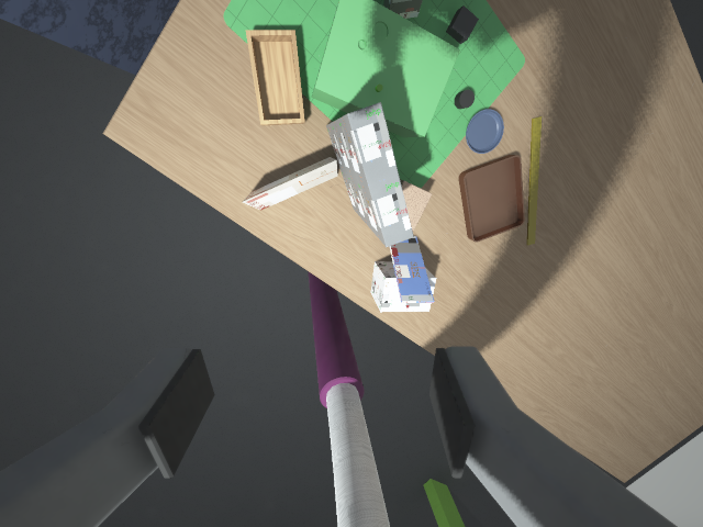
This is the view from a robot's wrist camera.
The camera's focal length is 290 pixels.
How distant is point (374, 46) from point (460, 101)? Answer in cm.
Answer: ~16.2 centimeters.
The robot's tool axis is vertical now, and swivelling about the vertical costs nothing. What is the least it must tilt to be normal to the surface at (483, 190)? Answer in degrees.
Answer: ~0 deg.
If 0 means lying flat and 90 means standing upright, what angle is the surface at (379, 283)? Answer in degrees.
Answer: ~89 deg.
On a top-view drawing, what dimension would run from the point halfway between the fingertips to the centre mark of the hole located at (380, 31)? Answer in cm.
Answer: ~19.4 centimeters.
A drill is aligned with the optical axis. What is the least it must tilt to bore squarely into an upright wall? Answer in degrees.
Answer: ~65 deg.
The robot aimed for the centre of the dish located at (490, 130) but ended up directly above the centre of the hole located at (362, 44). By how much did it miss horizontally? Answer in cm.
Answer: ~22.2 centimeters.
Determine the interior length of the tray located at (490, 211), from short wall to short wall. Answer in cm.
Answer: ~11.8 centimeters.
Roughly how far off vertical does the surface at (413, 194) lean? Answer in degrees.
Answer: ~90 deg.
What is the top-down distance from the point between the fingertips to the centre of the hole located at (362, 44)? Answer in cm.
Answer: ~17.4 centimeters.
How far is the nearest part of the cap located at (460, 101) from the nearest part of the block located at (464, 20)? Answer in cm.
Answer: ~5.7 centimeters.
